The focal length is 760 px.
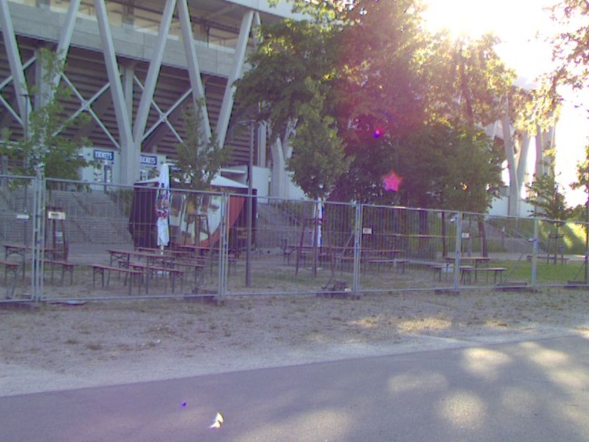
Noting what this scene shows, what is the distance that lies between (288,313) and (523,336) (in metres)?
3.70

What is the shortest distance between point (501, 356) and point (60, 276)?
11.5 metres

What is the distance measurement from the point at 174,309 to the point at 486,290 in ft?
32.6

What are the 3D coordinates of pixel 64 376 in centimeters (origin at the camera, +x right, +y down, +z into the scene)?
(-209, 136, 684)

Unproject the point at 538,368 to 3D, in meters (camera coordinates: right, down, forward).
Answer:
(2.67, 1.56, 8.37)

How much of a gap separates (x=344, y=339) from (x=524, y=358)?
2.28 meters

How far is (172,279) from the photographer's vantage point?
18.0 m

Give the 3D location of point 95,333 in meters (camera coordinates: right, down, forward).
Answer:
(-2.44, 1.33, 9.22)

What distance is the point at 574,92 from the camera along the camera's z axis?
32309 mm

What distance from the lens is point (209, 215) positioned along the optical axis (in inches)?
1230

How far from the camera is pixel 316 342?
378 inches

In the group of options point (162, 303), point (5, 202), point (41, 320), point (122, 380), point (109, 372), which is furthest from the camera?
point (5, 202)

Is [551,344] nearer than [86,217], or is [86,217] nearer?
[551,344]

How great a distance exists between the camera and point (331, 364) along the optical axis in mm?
8054

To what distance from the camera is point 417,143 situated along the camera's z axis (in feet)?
125

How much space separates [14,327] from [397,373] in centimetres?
494

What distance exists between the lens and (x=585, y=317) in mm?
14081

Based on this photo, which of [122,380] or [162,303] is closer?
[122,380]

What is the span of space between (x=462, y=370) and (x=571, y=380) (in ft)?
3.59

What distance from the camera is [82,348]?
27.2 ft

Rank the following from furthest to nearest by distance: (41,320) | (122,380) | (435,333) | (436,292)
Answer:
(436,292)
(435,333)
(41,320)
(122,380)

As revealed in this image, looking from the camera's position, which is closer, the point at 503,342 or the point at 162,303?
the point at 503,342

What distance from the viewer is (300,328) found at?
10802 millimetres
